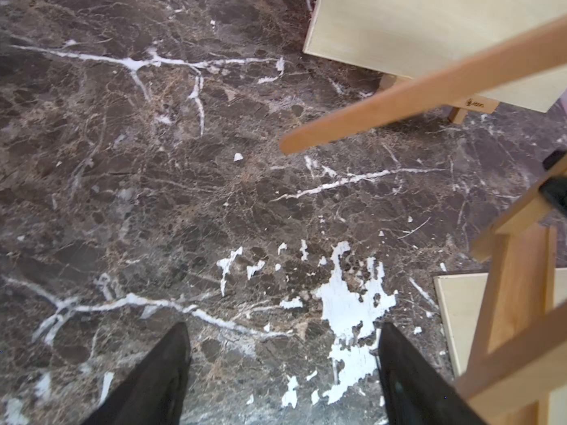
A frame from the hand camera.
which direction should the robot hand go, and how much, to face the bare wooden easel at (536,348) straight on
I need it in centimetres. No need to be exact.
=> 11 right, 2 down
How far in front of the end effector tip, along its axis, is the bare wooden easel at (536,348)? I need it in centimetres. No need to be exact. Just the number.
=> 1
